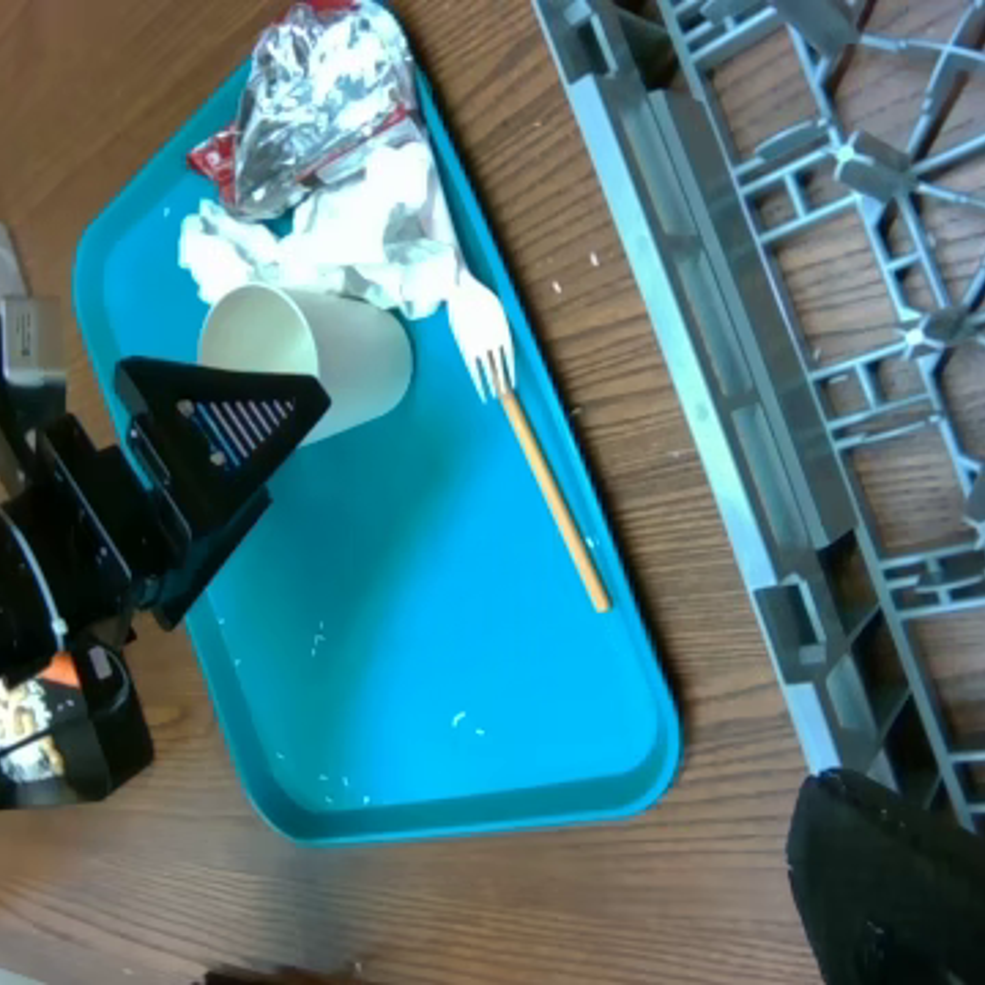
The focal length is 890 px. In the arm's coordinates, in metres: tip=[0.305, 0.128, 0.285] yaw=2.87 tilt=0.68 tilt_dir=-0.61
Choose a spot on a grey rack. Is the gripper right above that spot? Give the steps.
Grey rack: at (830, 559)
Spot straight below the gripper: (865, 452)
Gap right in the picture ≈ -0.002 m
Gap up in the picture ≈ -0.032 m
Picture right, in the arm's axes = (cos(yaw), sin(yaw)) = (cos(2.87), sin(2.87)) = (-0.963, 0.268)
Picture up, in the arm's axes = (-sin(yaw), cos(yaw)) = (-0.268, -0.963)
Move = gap right · picture right + gap up · picture up = -0.002 · (-0.963, 0.268) + (-0.032) · (-0.268, -0.963) = (0.011, 0.030) m
New position = tip + move = (0.305, 0.128) + (0.011, 0.030) = (0.316, 0.158) m
Distance to move = √(0.011² + 0.030²) = 0.032 m
Lined up (within 0.02 m)? 0.032 ≥ 0.02, so no
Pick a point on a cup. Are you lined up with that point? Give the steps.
Cup: at (277, 329)
Spot straight below the gripper: (865, 452)
Gap right in the picture ≈ -0.232 m
Gap up in the picture ≈ 0.037 m
Picture right, in the arm's axes = (cos(yaw), sin(yaw)) = (cos(2.87), sin(2.87)) = (-0.963, 0.268)
Picture up, in the arm's axes = (-sin(yaw), cos(yaw)) = (-0.268, -0.963)
Move = gap right · picture right + gap up · picture up = -0.232 · (-0.963, 0.268) + 0.037 · (-0.268, -0.963) = (0.213, -0.098) m
New position = tip + move = (0.305, 0.128) + (0.213, -0.098) = (0.518, 0.030) m
Distance to move = √(0.213² + (-0.098)²) = 0.234 m
Lined up (within 0.02 m)? 0.234 ≥ 0.02, so no
